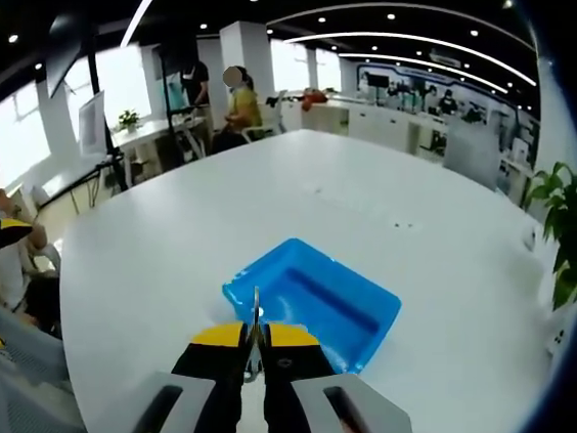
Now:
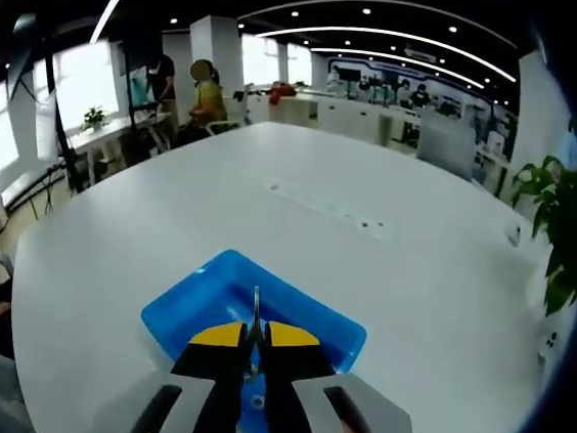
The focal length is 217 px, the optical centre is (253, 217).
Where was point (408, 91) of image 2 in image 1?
[436, 97]
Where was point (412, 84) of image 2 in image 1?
[439, 90]
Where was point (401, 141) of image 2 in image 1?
[429, 149]
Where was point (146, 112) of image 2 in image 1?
[182, 116]
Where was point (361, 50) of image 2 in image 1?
[388, 55]
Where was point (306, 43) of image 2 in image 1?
[334, 48]
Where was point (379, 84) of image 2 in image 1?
[407, 90]
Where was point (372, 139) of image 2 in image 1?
[402, 147]
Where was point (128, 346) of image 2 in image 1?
[191, 321]
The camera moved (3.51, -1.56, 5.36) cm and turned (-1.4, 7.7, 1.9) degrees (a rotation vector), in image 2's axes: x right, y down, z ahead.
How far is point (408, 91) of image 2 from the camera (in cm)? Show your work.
Match in image 1: (436, 97)
Lens distortion: too large to triangulate
Depth by eye ≈ 324.3 cm
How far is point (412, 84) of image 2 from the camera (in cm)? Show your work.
Match in image 1: (439, 90)
Lens distortion: too large to triangulate
Depth by eye ≈ 313.7 cm
